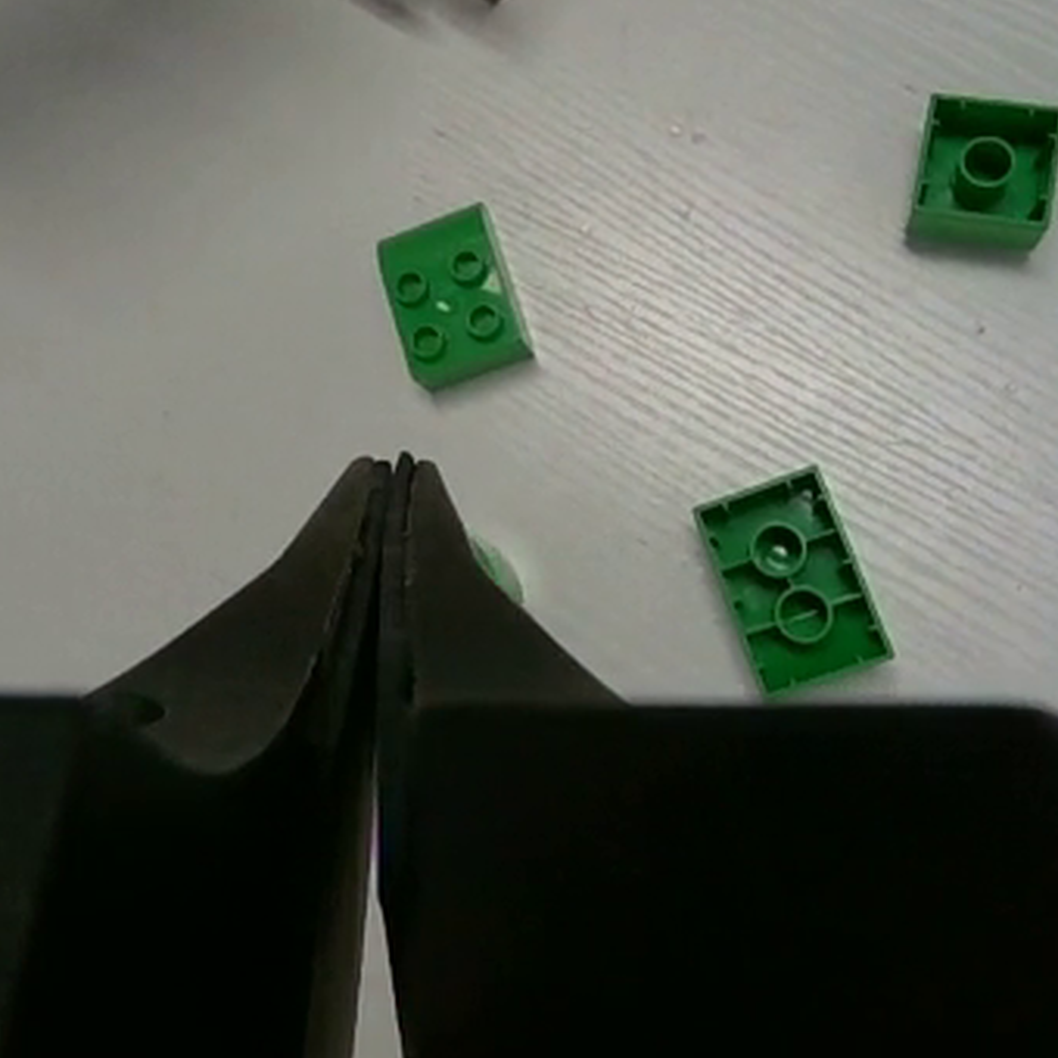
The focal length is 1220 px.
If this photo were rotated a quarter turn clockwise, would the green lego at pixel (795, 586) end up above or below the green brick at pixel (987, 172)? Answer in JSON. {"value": "above"}
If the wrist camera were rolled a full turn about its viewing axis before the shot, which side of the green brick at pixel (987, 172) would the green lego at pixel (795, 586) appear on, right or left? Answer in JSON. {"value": "left"}
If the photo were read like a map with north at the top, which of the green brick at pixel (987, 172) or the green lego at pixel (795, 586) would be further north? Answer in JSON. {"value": "the green brick"}
